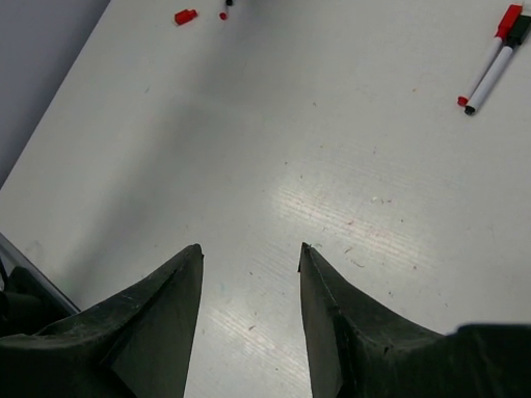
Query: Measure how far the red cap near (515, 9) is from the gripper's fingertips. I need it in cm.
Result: approx 39.2 cm
